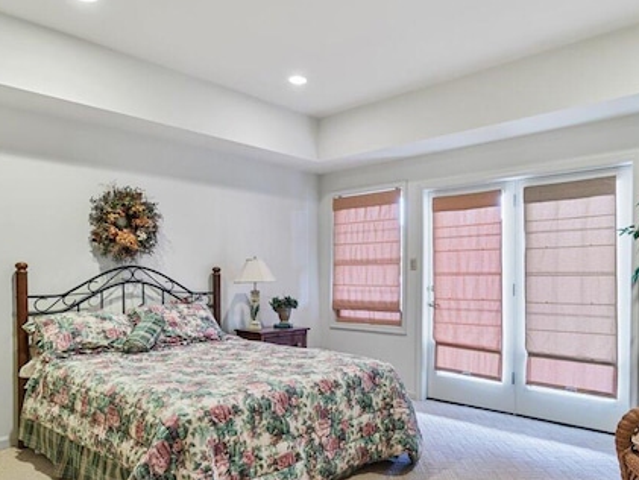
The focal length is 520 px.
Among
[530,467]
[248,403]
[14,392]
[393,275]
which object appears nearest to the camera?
[248,403]

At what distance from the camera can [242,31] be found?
3584 millimetres

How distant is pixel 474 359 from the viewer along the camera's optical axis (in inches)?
180

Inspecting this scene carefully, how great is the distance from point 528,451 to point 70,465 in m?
2.91

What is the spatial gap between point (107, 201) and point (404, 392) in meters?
2.74

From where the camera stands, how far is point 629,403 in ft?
11.6

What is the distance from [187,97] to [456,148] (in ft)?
7.63

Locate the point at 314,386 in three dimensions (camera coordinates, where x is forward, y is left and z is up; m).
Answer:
(2.80, 0.02, -0.81)

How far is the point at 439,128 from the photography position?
4301 mm

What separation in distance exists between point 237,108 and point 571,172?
2.84 m

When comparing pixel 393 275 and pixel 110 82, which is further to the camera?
pixel 393 275

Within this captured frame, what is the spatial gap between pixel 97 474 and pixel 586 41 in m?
3.99

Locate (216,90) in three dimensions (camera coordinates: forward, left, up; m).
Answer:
(4.54, 0.84, 1.23)

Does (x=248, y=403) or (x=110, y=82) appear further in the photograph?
(x=110, y=82)

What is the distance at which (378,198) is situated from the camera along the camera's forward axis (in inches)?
210

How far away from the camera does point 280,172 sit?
557 cm

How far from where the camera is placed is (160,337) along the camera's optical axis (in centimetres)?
387

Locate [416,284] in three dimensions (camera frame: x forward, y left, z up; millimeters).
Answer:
(4955, -957, -443)

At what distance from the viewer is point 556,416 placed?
13.0ft

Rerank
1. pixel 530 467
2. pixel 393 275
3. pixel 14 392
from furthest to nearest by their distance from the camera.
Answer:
pixel 393 275 → pixel 14 392 → pixel 530 467

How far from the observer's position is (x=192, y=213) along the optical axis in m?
4.81

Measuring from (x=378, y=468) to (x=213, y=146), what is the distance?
3.13 metres

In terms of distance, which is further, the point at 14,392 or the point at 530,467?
the point at 14,392
